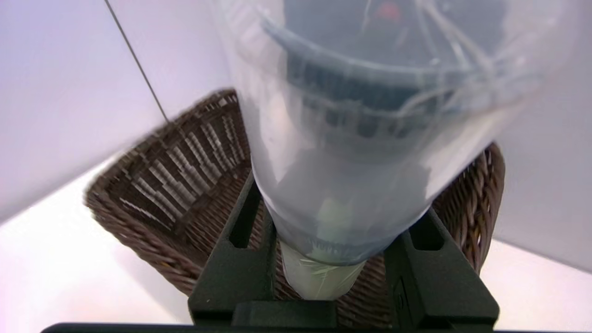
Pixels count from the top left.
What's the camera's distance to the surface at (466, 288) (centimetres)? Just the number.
8.3

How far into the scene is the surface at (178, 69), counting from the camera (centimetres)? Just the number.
42.6

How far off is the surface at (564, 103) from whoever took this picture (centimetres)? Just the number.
17.9

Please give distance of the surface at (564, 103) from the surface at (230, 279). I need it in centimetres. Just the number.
21.5

